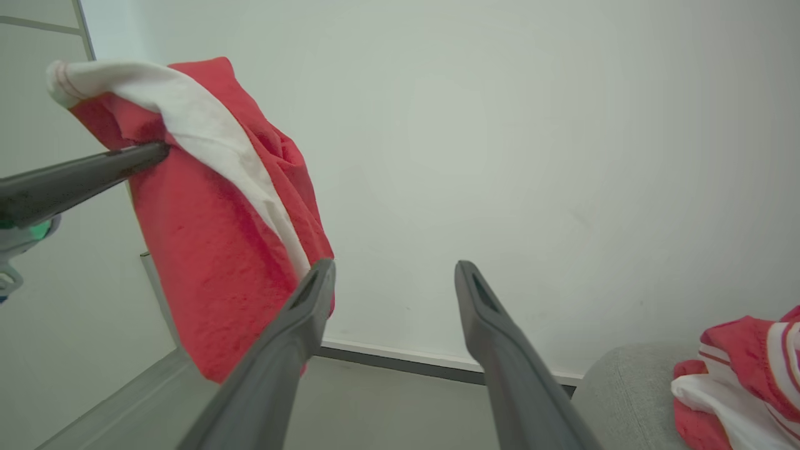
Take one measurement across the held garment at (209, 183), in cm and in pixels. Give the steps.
Real size ≈ 10.7 cm
Endpoints: (138, 221), (292, 141)
Apparent size = √((292 − 138)² + (221 − 141)²) = 174 px
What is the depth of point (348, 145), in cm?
65.2
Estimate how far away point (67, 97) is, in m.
0.161
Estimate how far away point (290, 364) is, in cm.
7.5
